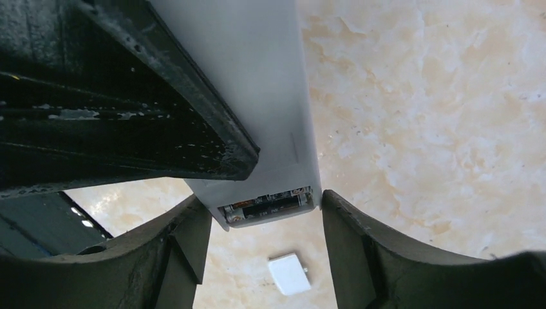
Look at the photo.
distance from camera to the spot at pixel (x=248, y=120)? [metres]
About 0.086 m

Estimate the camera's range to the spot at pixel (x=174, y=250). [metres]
About 0.090 m

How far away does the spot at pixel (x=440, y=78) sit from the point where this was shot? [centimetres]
About 24.1 cm

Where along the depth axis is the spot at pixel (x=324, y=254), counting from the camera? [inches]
About 11.7 in

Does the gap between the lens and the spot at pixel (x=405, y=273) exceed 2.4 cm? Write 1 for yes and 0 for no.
1

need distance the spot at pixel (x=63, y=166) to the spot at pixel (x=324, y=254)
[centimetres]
About 27.0 cm

